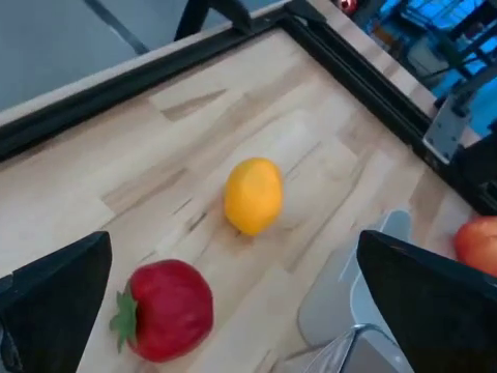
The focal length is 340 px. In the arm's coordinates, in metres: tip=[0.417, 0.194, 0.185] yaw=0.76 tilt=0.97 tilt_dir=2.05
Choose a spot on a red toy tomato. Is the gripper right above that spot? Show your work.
Red toy tomato: pixel (163, 320)
Where the gripper would land: (144, 322)
Gap right in the picture ≈ 0.011 m
Gap up in the picture ≈ 0.001 m
Picture right, in the arm's axes = (cos(yaw), sin(yaw)) = (cos(0.76), sin(0.76)) = (0.725, 0.689)
Picture up, in the arm's axes = (-sin(yaw), cos(yaw)) = (-0.689, 0.725)
Move = gap right × picture right + gap up × picture up = 0.011 × (0.725, 0.689) + 0.001 × (-0.689, 0.725) = (0.007, 0.008) m
Goal = tip + move = (0.417, 0.194) + (0.007, 0.008) = (0.424, 0.202) m
Length of the move = √(0.007² + 0.008²) = 0.011 m
Lined up (within 0.02 m)? 0.011 < 0.02, so yes
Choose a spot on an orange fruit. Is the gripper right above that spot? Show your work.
Orange fruit: pixel (253, 193)
Where the gripper would land: (144, 322)
Gap right in the picture ≈ 0.087 m
Gap up in the picture ≈ 0.115 m
Picture right, in the arm's axes = (cos(yaw), sin(yaw)) = (cos(0.76), sin(0.76)) = (0.725, 0.689)
Picture up, in the arm's axes = (-sin(yaw), cos(yaw)) = (-0.689, 0.725)
Move = gap right × picture right + gap up × picture up = 0.087 × (0.725, 0.689) + 0.115 × (-0.689, 0.725) = (-0.016, 0.143) m
Goal = tip + move = (0.417, 0.194) + (-0.016, 0.143) = (0.401, 0.337) m
Length of the move = √((-0.016)² + 0.143²) = 0.144 m
Lined up (within 0.02 m)? 0.144 ≥ 0.02, so no
